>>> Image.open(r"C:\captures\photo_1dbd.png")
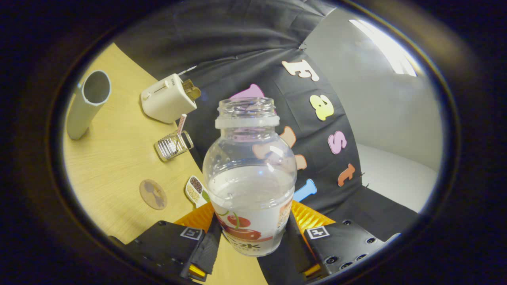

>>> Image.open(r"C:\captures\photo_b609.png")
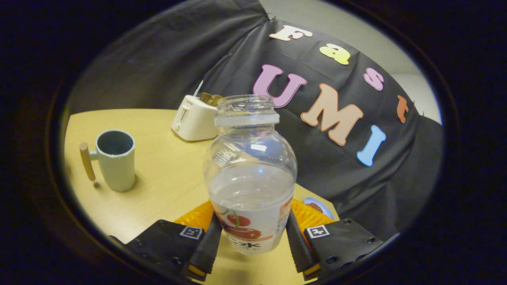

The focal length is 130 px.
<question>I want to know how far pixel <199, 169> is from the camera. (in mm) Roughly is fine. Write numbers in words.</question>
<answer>three hundred fifty-two millimetres</answer>
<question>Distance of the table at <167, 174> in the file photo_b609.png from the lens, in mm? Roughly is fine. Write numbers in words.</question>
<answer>two hundred sixty-four millimetres</answer>
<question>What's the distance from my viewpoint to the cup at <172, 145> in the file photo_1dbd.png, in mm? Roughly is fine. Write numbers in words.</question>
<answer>three hundred thirty-six millimetres</answer>
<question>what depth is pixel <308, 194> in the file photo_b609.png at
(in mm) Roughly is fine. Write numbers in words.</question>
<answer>five hundred sixty-three millimetres</answer>
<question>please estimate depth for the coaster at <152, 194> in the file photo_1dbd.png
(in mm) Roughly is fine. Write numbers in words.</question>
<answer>two hundred three millimetres</answer>
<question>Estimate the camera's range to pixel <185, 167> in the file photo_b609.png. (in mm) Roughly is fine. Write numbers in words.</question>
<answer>three hundred twenty-six millimetres</answer>
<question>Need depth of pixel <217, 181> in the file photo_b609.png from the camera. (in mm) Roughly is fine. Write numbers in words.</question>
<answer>seventy-six millimetres</answer>
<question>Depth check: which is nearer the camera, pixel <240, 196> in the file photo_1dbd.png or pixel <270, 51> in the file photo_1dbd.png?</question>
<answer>pixel <240, 196> in the file photo_1dbd.png</answer>
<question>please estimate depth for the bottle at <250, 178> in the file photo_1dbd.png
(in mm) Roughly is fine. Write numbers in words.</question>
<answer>seventy-three millimetres</answer>
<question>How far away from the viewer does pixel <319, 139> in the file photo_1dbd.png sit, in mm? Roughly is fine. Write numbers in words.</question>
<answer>nine hundred thirty-seven millimetres</answer>
